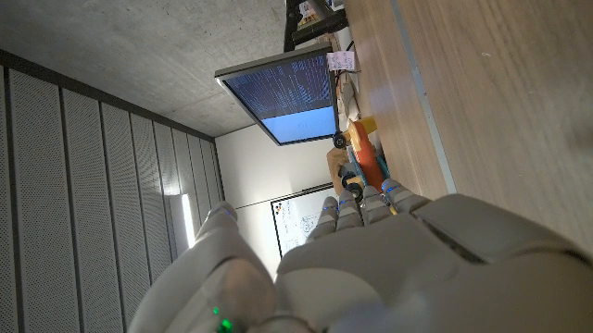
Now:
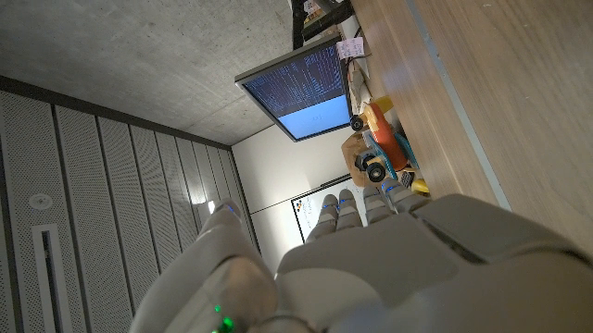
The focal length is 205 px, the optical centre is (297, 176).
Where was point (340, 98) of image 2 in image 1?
[327, 109]
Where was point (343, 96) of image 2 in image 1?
[330, 107]
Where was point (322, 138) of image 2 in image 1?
[307, 145]
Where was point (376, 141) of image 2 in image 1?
[358, 160]
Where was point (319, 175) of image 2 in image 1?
[301, 180]
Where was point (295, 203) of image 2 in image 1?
[274, 205]
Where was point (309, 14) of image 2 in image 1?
[304, 16]
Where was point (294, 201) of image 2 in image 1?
[273, 203]
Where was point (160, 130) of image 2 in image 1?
[137, 112]
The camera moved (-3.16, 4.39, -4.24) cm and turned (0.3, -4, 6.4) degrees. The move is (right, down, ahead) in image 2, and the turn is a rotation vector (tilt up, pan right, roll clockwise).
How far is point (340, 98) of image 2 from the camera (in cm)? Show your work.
In image 1: (327, 109)
Lens distortion: small, but non-square pixels can throw off triangulation
Depth ≈ 92.2 cm
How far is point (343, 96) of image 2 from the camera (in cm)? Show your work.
In image 1: (330, 107)
Lens distortion: small, but non-square pixels can throw off triangulation
Depth ≈ 91.2 cm
